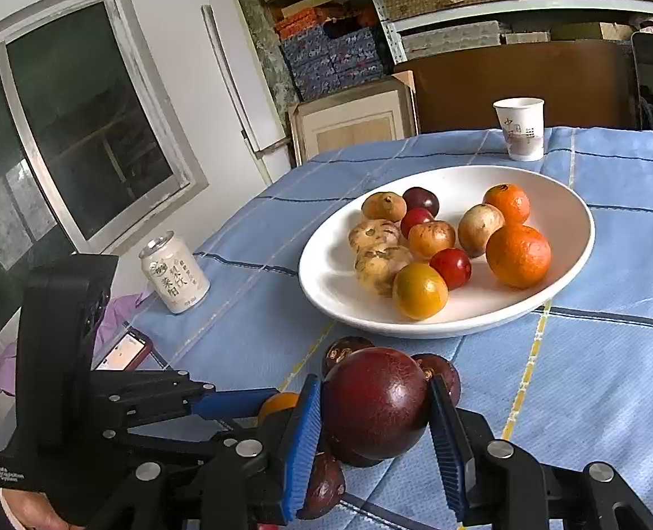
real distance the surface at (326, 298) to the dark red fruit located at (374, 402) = 0.164 metres.
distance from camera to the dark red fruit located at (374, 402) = 0.102 metres.
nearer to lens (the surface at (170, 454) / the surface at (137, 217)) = The surface at (170, 454).
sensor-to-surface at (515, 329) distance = 0.203 metres.
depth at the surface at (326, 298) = 0.264 metres.
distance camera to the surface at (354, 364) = 0.114 metres.
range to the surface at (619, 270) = 0.198 metres.
